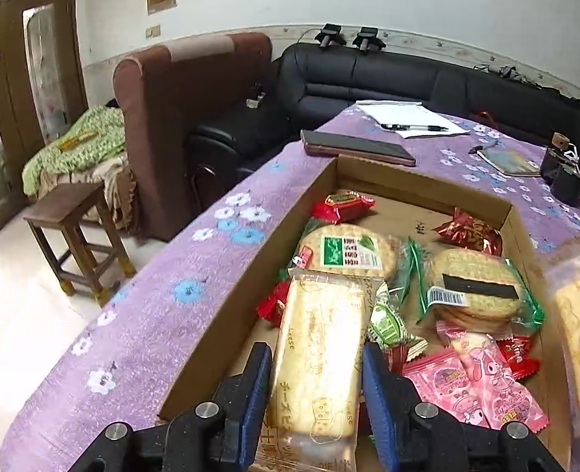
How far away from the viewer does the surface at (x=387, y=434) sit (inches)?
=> Estimated at 2.6 in.
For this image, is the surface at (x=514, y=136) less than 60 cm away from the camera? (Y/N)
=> N.
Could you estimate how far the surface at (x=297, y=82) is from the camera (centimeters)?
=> 147.2 cm or so.
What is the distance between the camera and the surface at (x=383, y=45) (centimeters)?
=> About 138.6 cm from the camera.
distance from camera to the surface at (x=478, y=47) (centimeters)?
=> 119.5 cm or so.
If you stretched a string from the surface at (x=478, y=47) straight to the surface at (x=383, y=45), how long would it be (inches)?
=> Around 20.7 in.
